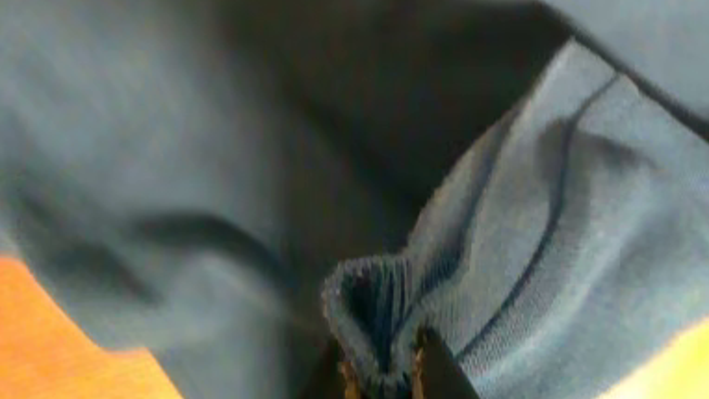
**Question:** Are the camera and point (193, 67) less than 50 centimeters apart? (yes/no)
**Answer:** Yes

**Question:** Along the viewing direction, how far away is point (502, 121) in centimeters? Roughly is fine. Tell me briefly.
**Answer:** Estimated at 22 centimeters.

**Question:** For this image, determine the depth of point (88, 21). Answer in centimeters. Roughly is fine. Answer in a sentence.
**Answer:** Its depth is about 22 centimeters.

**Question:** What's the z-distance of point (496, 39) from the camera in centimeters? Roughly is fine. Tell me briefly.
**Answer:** Maybe 23 centimeters.

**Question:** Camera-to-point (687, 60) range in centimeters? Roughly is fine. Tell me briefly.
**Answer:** 23 centimeters, roughly.

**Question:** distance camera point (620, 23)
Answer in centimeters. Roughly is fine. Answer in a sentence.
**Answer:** Point (620, 23) sits about 23 centimeters away.

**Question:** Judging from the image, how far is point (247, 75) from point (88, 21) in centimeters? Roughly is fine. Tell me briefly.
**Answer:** Close to 6 centimeters.

